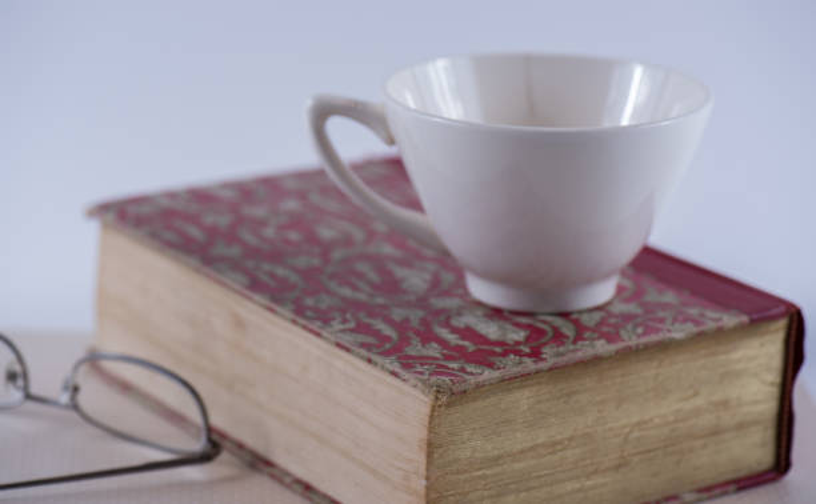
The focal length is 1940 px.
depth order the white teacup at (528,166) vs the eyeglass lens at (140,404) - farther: eyeglass lens
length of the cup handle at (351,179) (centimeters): 5.9
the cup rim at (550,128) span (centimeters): 9.2
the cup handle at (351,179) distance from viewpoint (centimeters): 57.1
